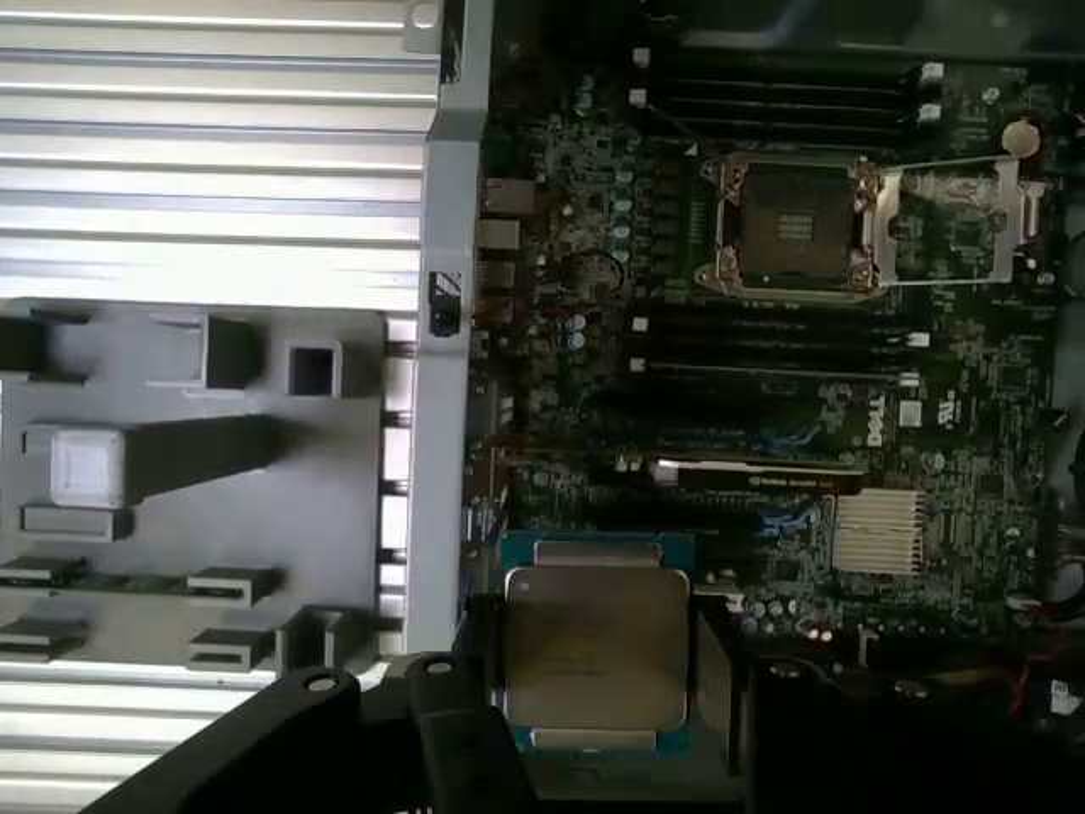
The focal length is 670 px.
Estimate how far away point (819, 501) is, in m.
0.359
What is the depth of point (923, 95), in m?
0.339
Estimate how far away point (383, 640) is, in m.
0.386
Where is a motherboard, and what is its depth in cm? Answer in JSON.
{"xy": [770, 284], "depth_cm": 35.3}
